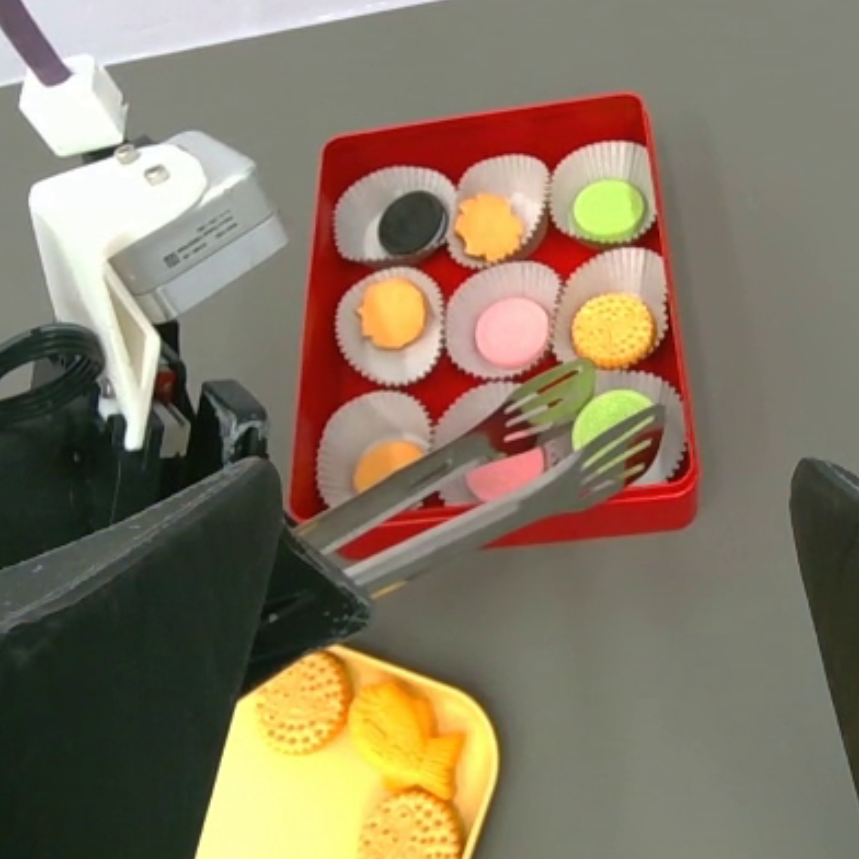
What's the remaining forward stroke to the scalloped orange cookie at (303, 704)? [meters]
The along-axis distance from the fingertips to the scalloped orange cookie at (303, 704) works out to 0.060 meters.
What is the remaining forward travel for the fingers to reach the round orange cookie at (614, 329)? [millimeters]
Along where the gripper points, the separation between its tips and the round orange cookie at (614, 329) is 246 millimeters.
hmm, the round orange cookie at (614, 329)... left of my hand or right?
To grasp the round orange cookie at (614, 329), the jaws have to slide right.
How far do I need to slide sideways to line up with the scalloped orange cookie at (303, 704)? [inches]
I need to move sideways to line up with the scalloped orange cookie at (303, 704), and the move is 4.7 inches left.
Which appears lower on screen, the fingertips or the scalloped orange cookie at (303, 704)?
The scalloped orange cookie at (303, 704) is lower in the camera image.
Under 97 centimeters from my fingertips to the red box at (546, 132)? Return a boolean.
true
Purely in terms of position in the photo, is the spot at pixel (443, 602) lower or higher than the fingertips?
The spot at pixel (443, 602) is lower in the photo.
